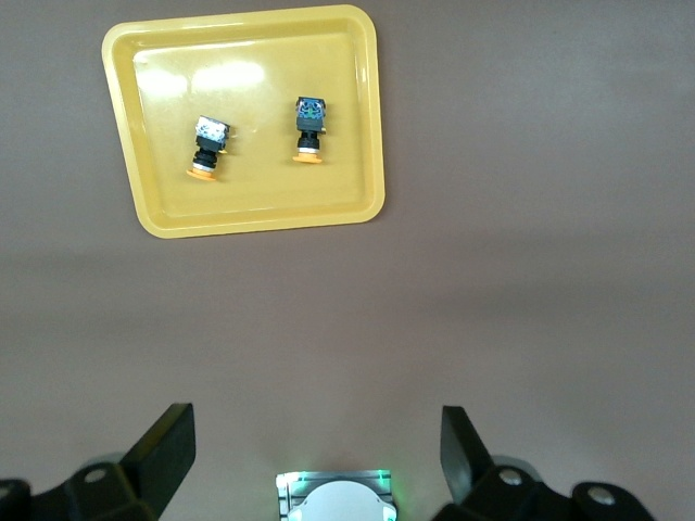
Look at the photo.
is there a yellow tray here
Yep.
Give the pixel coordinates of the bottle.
I'd need a view that shows the bottle, and this one doesn't.
